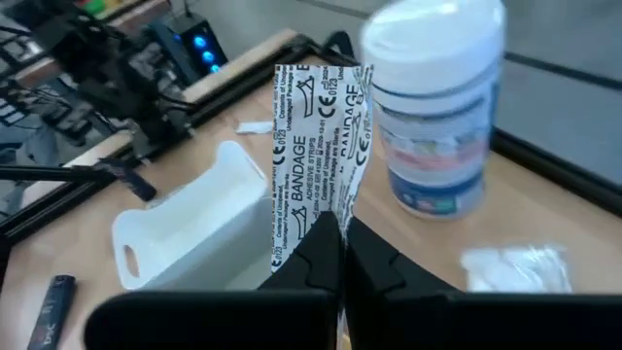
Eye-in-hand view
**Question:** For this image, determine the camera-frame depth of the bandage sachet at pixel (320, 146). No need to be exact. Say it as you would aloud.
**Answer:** Four inches

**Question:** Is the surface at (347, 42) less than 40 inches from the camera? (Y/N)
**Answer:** Y

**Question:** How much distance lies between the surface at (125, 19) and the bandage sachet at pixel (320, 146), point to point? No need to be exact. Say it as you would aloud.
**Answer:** Sixty-nine inches

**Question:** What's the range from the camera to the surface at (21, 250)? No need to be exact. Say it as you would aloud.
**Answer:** Twenty-three inches

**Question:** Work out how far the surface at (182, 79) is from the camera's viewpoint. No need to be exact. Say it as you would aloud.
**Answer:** Seventy inches

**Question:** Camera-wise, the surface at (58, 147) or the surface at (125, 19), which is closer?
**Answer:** The surface at (125, 19)

